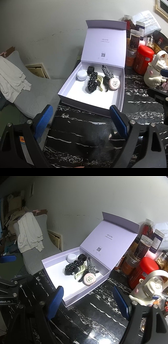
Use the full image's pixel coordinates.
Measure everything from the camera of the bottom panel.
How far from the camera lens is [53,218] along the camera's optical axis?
2.914 ft

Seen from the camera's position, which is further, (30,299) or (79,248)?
(79,248)

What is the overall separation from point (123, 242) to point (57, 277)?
341 millimetres

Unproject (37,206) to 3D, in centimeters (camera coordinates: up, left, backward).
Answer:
(103.9, 89.6, -105.8)

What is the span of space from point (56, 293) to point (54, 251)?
0.915 meters

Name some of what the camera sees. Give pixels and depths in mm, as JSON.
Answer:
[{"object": "glossy black marble tabletop", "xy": [101, 324], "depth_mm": 198}]

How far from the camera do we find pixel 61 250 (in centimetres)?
105.2

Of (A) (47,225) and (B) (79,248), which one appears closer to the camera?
(B) (79,248)

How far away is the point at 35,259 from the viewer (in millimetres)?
781

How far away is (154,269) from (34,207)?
201.6cm

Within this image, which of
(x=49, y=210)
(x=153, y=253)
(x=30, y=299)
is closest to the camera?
(x=30, y=299)

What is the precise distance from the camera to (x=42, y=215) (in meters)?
0.781

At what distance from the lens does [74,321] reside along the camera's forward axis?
0.205 metres

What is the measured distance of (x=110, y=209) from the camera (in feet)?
1.431

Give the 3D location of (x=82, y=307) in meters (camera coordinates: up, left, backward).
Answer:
(-0.168, 0.009, -0.249)

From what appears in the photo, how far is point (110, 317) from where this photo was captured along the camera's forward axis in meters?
0.219

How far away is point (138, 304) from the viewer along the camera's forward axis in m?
0.060

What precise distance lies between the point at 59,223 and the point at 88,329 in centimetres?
99.1
